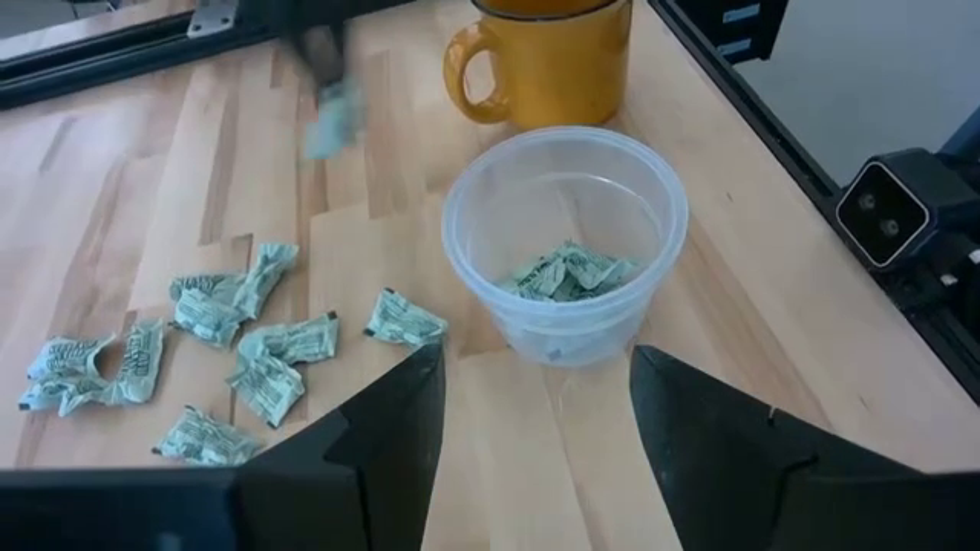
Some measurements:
Between the amber mug seen at 556,40 and the pale green sachet seen at 403,323, the closer to the fingers is the pale green sachet.
